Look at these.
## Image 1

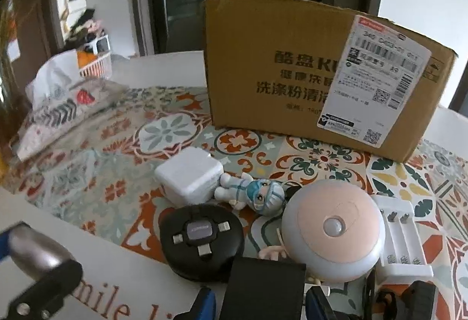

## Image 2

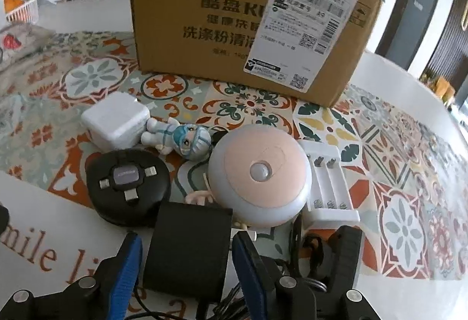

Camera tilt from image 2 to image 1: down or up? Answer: up
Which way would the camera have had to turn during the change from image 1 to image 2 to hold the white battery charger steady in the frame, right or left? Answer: left
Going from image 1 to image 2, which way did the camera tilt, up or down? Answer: down
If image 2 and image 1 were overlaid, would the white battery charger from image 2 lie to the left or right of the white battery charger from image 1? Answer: left
